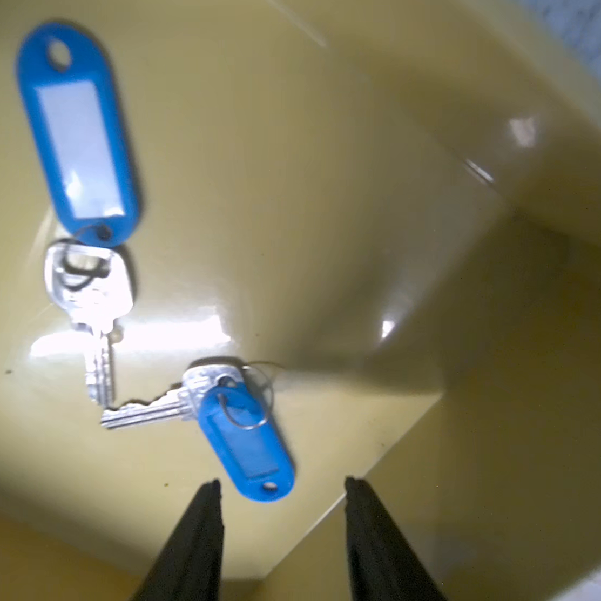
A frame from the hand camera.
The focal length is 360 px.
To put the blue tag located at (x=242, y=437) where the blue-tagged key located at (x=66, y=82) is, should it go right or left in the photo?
left

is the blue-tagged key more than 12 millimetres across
yes

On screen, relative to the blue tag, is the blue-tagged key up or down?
up

